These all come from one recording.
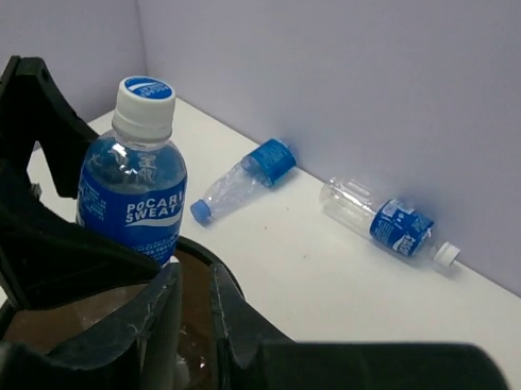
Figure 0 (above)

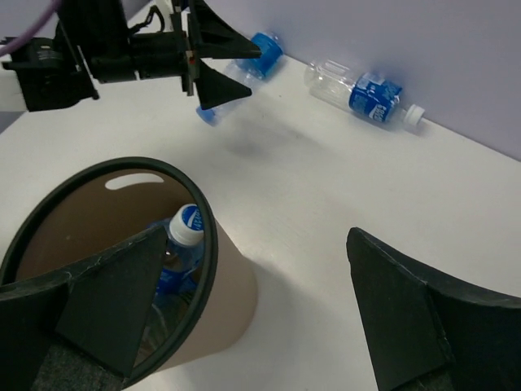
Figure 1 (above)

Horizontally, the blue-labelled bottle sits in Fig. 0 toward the left.
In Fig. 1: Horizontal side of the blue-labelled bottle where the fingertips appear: left
